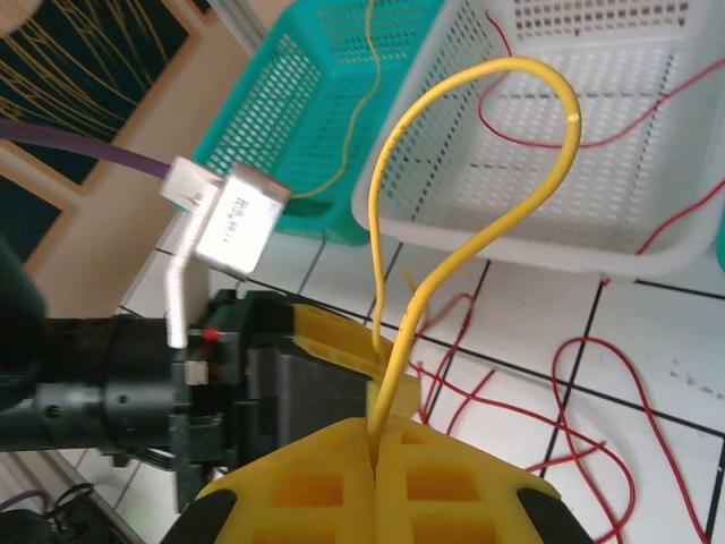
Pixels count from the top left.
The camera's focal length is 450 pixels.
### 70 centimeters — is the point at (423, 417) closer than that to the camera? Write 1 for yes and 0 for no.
1

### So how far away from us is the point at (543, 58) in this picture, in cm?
51.0 centimeters.

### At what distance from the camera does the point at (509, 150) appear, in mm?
476 millimeters.

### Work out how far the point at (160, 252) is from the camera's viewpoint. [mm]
680 millimeters.

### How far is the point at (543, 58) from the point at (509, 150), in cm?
13.2 centimeters.

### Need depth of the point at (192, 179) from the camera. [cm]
17.3 centimeters.

